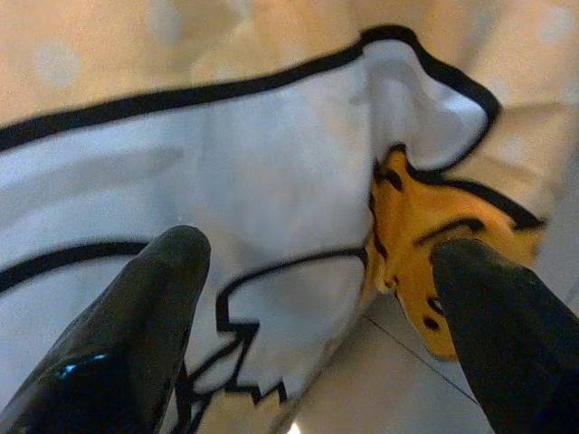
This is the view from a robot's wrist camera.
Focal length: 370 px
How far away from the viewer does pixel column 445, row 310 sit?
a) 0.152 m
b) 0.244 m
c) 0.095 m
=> c
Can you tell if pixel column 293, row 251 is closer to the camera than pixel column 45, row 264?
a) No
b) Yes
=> a
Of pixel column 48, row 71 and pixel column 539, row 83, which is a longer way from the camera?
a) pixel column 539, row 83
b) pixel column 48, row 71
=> a
